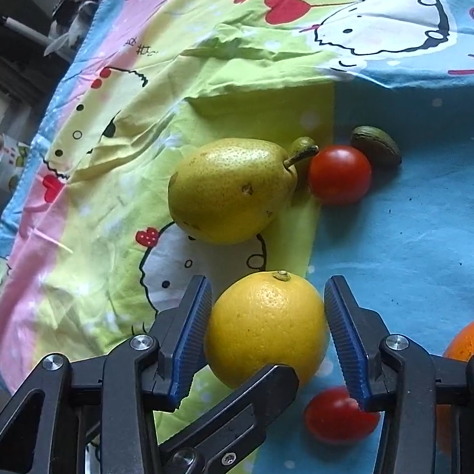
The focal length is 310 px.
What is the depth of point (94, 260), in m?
0.205
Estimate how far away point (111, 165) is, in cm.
24.1
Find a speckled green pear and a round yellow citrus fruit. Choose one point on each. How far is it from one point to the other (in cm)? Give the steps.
Speckled green pear: pixel (232, 197), depth ≈ 13.4 cm
Round yellow citrus fruit: pixel (267, 328), depth ≈ 10.5 cm
Gap across the image ≈ 5.0 cm
Depth gap = 13.4 − 10.5 = 2.9 cm
Total distance = √(gap across the image² + depth gap²) = √(5.0² + 2.9²) = 5.8 cm
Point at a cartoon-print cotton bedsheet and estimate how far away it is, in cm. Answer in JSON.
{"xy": [420, 212], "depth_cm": 14.4}
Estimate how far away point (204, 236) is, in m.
0.146
